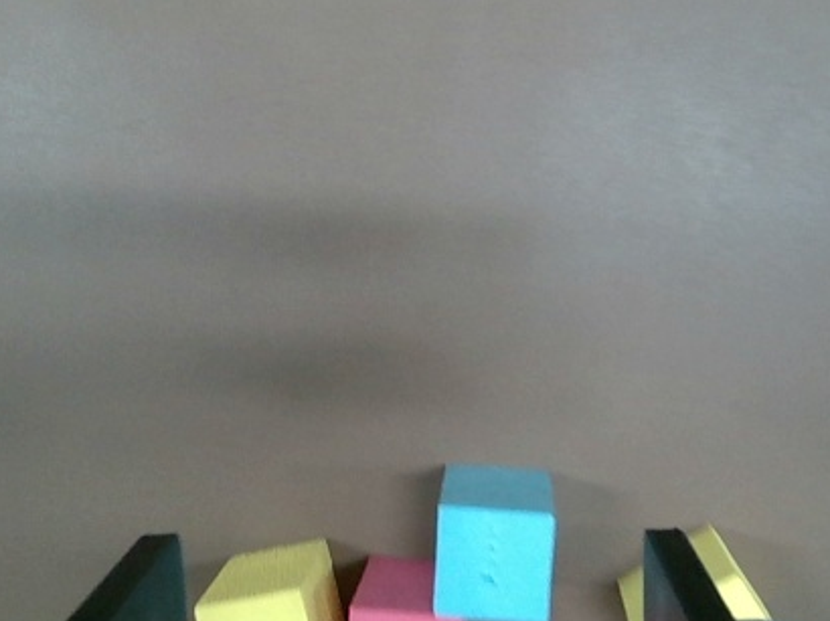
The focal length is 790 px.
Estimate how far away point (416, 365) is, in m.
0.448
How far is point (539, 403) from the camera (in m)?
0.445
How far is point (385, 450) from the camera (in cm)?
45.4
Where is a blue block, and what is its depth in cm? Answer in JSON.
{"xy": [494, 555], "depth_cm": 39.4}
